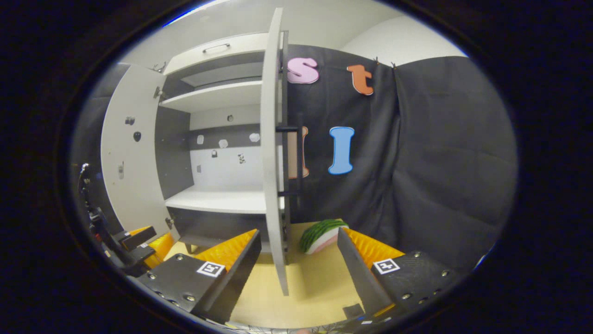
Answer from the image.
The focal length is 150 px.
Query: Where along the depth axis is the watermelon-slice toy located at [322, 234], counting from the camera?
Result: The watermelon-slice toy located at [322, 234] appears at a camera distance of 56.9 cm.
Query: Depth to the point at [201, 96], please.
Result: From the viewpoint of this photo, the point at [201, 96] is 42.2 cm away.
Query: The point at [361, 85] and the watermelon-slice toy located at [322, 234]: distance?
Result: The point at [361, 85] and the watermelon-slice toy located at [322, 234] sit about 93.4 cm from each other.
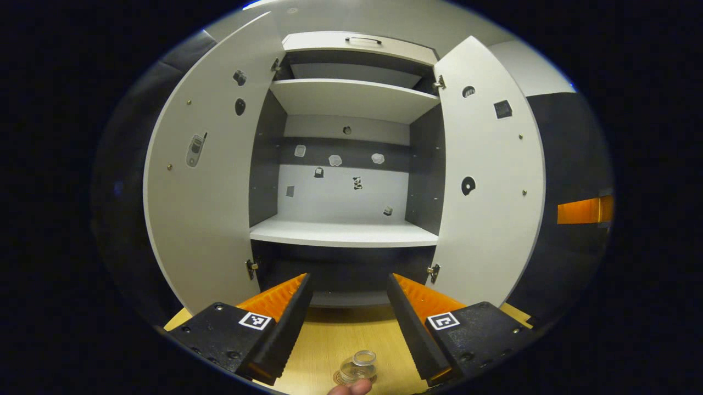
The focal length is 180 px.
Query: Where along the depth axis is the cabinet shelves located at [343, 233], counting from the camera?
Result: The cabinet shelves located at [343, 233] appears at a camera distance of 43.5 cm.
Query: Depth to the point at [229, 218], please.
Result: From the viewpoint of this photo, the point at [229, 218] is 26.5 cm away.
Query: The cabinet shelves located at [343, 233] and the point at [303, 145]: distance?
Result: The cabinet shelves located at [343, 233] and the point at [303, 145] sit about 40.4 cm from each other.
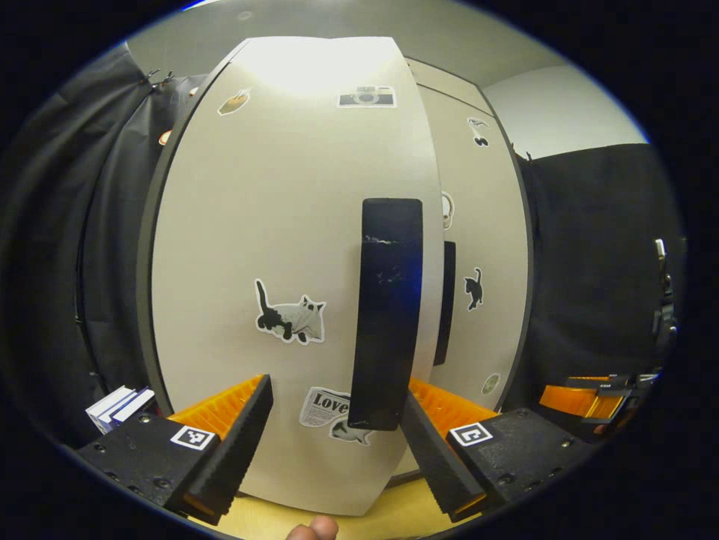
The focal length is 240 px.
Query: Where along the depth axis is the point at [407, 150], counting from the camera?
Result: The point at [407, 150] appears at a camera distance of 14.4 cm.
Query: Depth to the tall black handle located at [387, 314], please.
Result: From the viewpoint of this photo, the tall black handle located at [387, 314] is 11.5 cm away.
Query: The point at [274, 265] and the tall black handle located at [387, 314]: distance?
Result: The point at [274, 265] and the tall black handle located at [387, 314] sit about 8.0 cm from each other.
